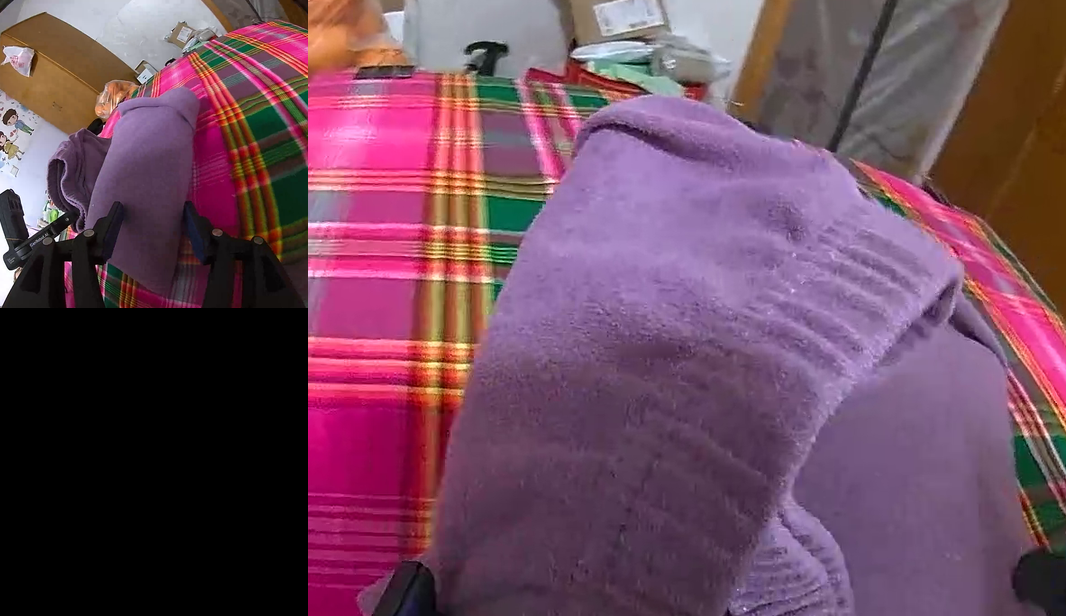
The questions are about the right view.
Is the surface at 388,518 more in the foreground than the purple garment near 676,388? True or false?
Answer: False.
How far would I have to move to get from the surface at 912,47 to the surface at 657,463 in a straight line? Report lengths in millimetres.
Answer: 1879 millimetres.
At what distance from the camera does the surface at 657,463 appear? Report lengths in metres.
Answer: 0.092 metres.
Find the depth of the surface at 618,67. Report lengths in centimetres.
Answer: 104.3 centimetres.
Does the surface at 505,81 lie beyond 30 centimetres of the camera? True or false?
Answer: True.
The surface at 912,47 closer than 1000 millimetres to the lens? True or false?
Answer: False.
